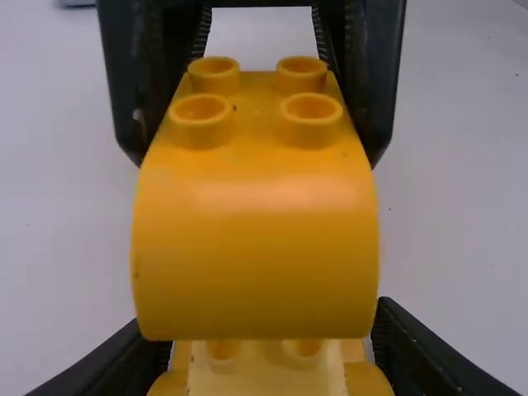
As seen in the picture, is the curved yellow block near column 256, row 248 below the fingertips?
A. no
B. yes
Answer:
A
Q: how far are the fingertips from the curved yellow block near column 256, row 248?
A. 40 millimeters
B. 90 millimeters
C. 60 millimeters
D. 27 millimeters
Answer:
C
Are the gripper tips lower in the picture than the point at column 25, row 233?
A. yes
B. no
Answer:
A
